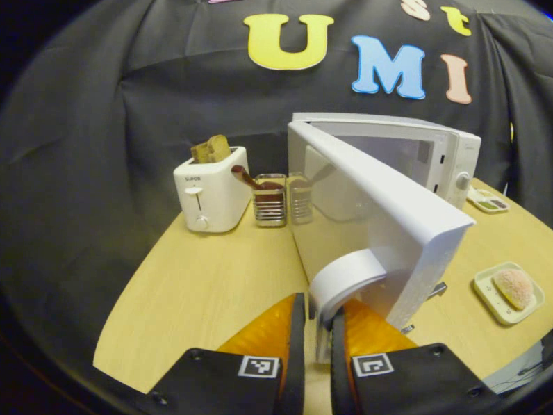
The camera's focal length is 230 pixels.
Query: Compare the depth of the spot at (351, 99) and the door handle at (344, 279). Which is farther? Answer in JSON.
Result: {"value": "spot at (351, 99)"}
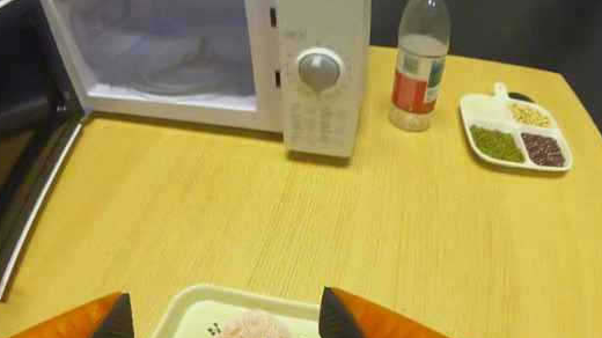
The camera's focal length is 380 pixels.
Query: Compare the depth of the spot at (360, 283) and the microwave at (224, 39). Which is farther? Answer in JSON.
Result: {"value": "microwave at (224, 39)"}
